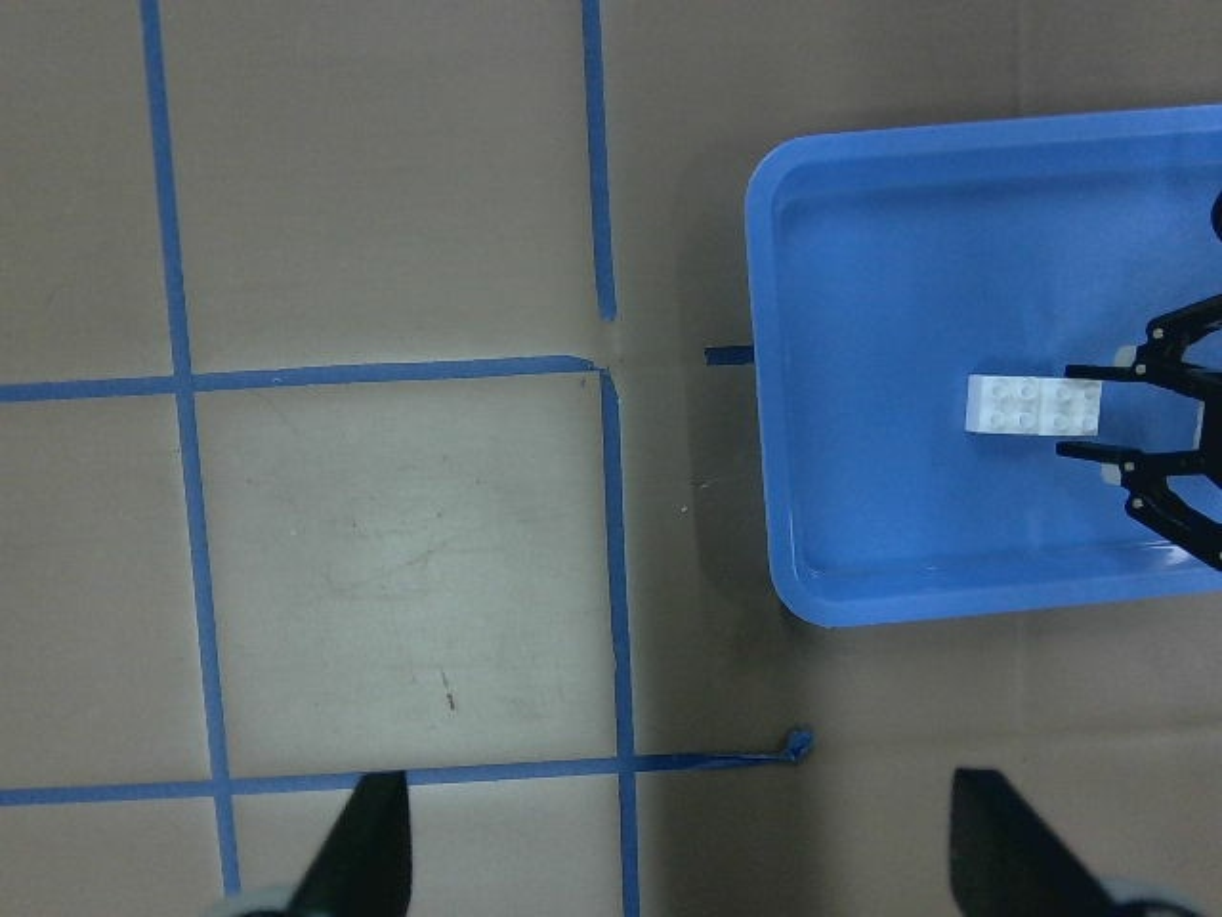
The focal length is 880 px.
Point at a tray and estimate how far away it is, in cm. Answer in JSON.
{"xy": [923, 256], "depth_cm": 50.4}
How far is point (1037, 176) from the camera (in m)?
0.500
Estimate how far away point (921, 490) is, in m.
0.518
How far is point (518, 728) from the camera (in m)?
0.525
